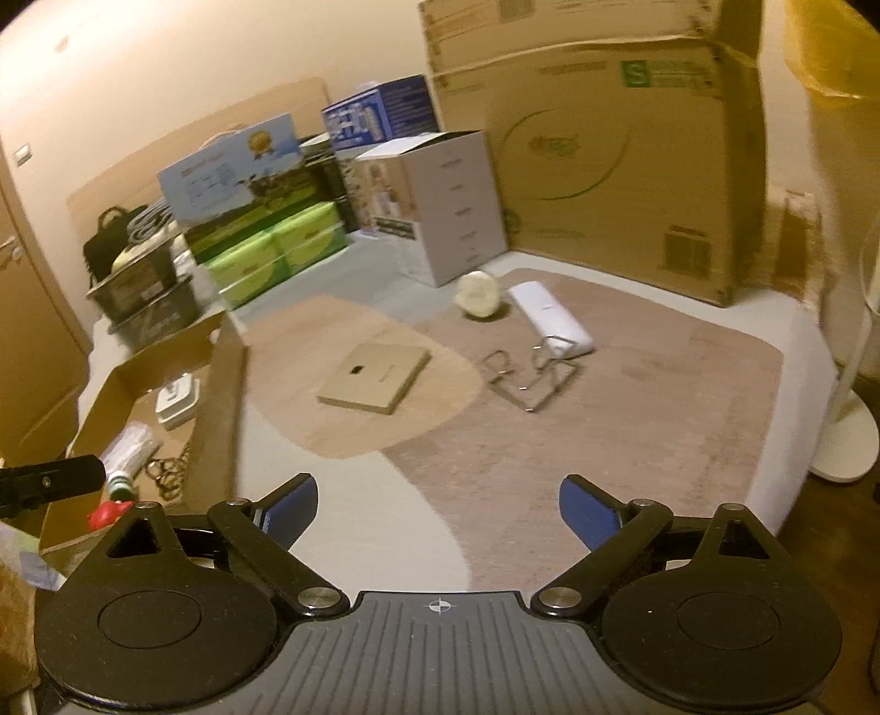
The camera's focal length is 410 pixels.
Input: Looking at the pale stone, how wide is it? Give it in cm.
Output: 5.5 centimeters.
Input: Camera-wise, the flat gold box or the rug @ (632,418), which is closer?
Output: The rug.
